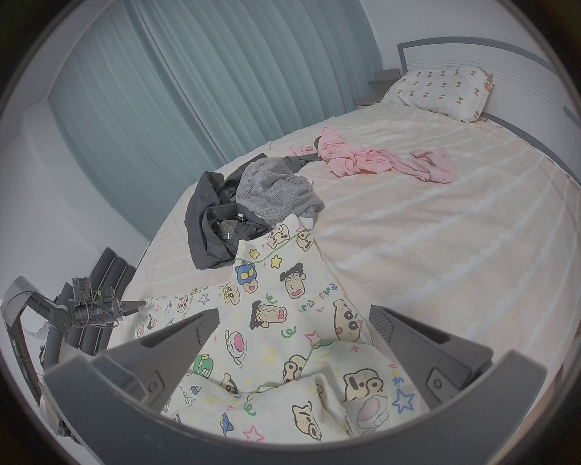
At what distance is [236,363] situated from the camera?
0.179 m

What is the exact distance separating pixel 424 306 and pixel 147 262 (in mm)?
900

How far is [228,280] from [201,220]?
13.9 cm

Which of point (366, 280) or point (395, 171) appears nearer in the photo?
point (366, 280)

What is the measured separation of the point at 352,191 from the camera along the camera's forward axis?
32.8 centimetres

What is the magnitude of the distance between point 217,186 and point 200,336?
17.88 inches

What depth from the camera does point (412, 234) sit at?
0.204 metres

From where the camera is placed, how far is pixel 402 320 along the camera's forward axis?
0.203 ft

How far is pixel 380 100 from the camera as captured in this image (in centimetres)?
77.9

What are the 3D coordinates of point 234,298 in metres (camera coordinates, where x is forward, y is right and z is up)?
(0.257, -0.099, -0.116)

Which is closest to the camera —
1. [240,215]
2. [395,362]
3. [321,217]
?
[395,362]

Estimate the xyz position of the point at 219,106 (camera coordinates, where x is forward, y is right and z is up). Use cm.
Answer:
(99.3, -57.3, 103.6)

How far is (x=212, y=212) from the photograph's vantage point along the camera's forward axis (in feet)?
0.991

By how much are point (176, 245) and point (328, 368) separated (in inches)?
24.03

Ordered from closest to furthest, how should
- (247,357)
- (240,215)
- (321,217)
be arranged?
(247,357) < (321,217) < (240,215)

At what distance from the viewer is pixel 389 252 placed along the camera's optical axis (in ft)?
0.669

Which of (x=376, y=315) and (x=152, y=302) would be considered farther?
(x=152, y=302)

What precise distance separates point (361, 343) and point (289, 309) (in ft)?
0.345

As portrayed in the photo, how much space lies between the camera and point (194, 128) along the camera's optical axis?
3.517 ft

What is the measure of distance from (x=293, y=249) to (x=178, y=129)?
5.172 ft

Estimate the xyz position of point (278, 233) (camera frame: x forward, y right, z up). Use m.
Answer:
(0.291, -0.020, -0.001)

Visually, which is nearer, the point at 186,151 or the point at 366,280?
the point at 366,280

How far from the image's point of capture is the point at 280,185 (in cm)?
33.2
